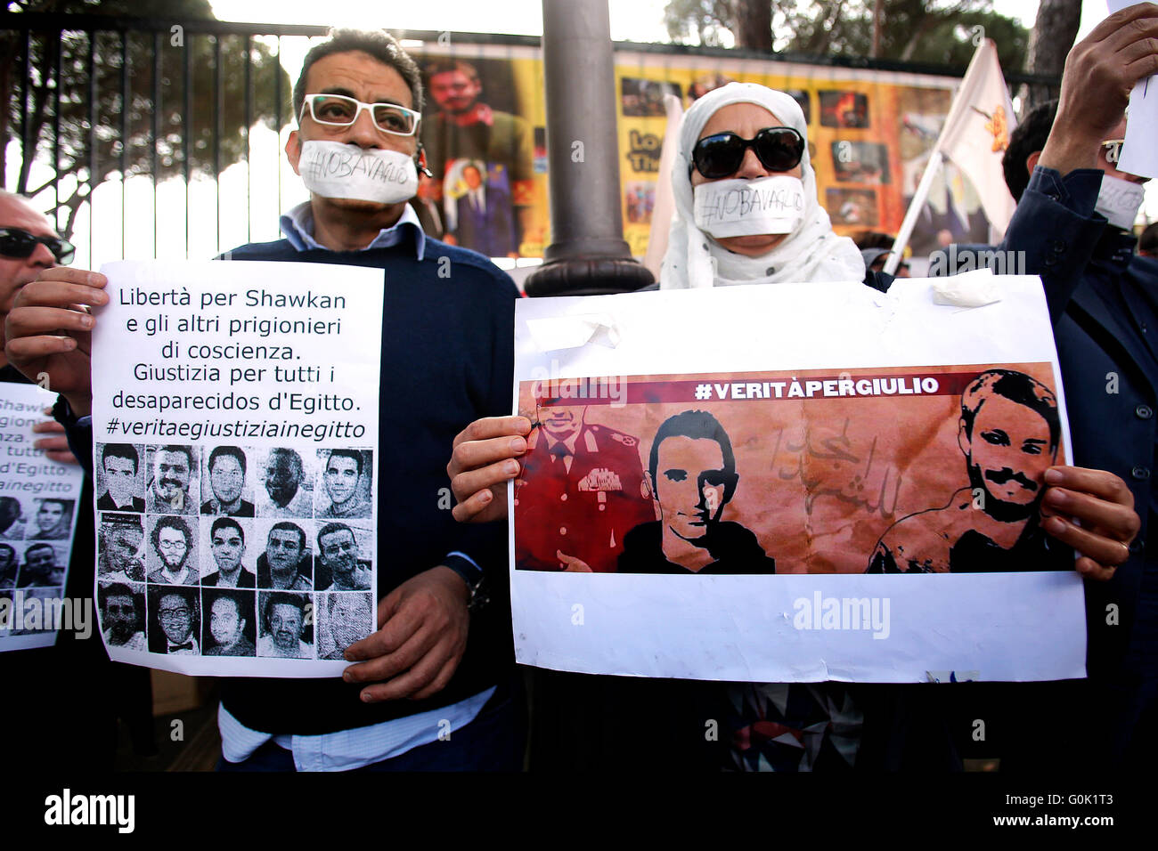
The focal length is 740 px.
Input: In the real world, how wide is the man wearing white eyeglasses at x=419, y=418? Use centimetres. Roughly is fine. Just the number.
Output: 49
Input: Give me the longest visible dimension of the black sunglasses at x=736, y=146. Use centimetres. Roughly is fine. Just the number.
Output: 14
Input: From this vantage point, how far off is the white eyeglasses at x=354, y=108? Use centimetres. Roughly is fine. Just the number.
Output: 94
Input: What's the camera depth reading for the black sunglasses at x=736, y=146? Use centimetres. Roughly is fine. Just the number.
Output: 92
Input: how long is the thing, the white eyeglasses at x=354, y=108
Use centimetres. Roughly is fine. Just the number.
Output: 15
